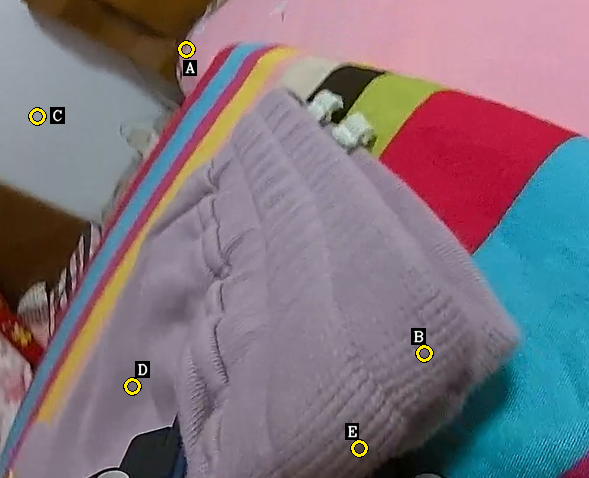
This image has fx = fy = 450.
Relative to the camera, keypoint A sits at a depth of 46 inches.
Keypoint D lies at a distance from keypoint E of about 8 inches.
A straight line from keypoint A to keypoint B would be 50 inches long.
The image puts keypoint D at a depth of 9 inches.
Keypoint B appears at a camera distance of 3 inches.
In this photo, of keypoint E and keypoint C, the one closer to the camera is keypoint E.
